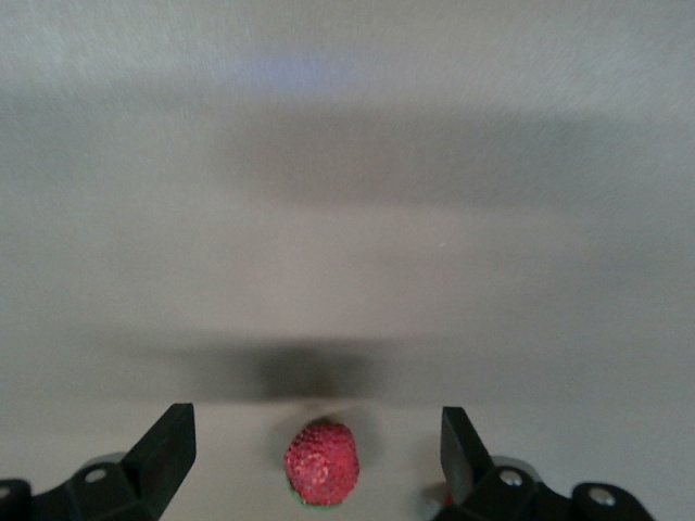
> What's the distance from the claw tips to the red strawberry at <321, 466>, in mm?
I'd put it at 22 mm.
